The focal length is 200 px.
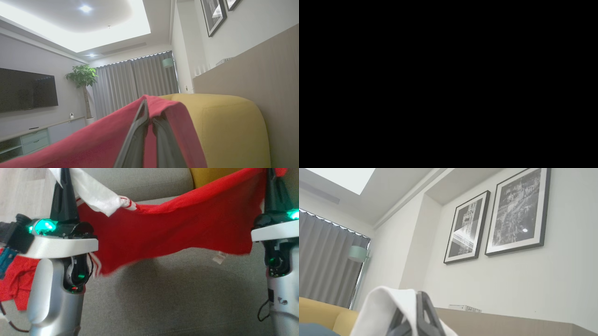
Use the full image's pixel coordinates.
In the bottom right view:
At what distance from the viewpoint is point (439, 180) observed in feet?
7.045

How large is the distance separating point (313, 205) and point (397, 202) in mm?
1617

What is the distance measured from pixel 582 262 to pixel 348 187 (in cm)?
303.2

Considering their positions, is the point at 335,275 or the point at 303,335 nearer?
the point at 303,335

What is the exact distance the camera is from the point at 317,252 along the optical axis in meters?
3.176

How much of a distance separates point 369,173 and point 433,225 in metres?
1.154

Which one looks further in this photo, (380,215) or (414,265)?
(380,215)

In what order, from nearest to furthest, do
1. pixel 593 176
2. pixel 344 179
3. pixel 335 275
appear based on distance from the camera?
pixel 593 176, pixel 344 179, pixel 335 275

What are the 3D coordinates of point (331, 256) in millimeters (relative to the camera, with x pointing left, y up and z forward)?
(2078, -55, 3310)

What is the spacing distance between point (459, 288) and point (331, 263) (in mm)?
2711

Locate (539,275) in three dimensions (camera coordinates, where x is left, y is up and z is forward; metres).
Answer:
(-0.500, -0.139, 1.200)

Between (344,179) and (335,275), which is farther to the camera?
(335,275)

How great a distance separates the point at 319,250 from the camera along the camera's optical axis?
3.201 meters

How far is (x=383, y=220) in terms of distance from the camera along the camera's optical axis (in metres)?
3.416

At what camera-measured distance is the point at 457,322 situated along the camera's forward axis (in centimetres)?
115.2

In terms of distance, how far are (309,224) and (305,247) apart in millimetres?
402

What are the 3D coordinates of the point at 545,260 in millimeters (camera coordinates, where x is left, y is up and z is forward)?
(-530, -53, 1213)

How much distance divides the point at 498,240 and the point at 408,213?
1.407 meters

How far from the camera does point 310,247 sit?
10.246 ft

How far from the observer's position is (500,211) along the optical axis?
1.627 m

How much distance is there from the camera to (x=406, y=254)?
2.100 meters

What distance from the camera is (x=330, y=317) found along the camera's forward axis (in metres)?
2.328

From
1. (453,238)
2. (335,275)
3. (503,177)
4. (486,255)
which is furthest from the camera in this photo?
(335,275)
